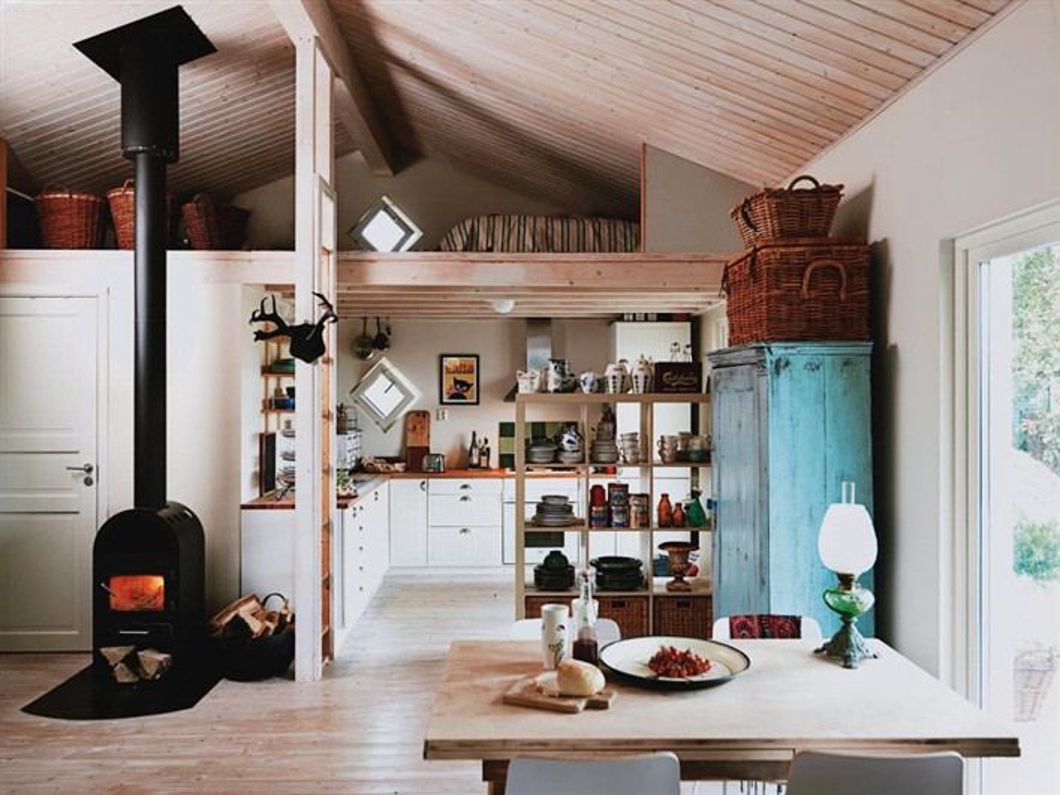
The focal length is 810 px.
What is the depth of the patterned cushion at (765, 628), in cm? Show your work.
Endpoints: (728, 626), (801, 625)
Actual size: about 25.5 cm
Size in the image = sqrt((801 - 728)^2 + (626 - 625)^2) = 73 px
Distance from the camera = focal length * actual size / size in the image = 810 * 25.5 / 73 = 282.9 cm
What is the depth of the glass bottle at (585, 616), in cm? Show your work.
Endpoints: (585, 568), (585, 662)
Actual size: about 26.4 cm
Size in the image = 662 - 568 = 94 px
Distance from the camera = focal length * actual size / size in the image = 810 * 26.4 / 94 = 227.5 cm
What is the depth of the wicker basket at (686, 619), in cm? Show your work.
Endpoints: (652, 617), (712, 617)
Actual size: about 34.8 cm
Size in the image = 712 - 652 = 60 px
Distance from the camera = focal length * actual size / size in the image = 810 * 34.8 / 60 = 469.8 cm
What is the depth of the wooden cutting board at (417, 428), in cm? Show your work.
Endpoints: (417, 409), (417, 447)
Actual size: about 36.9 cm
Size in the image = 447 - 409 = 38 px
Distance from the camera = focal length * actual size / size in the image = 810 * 36.9 / 38 = 786.6 cm
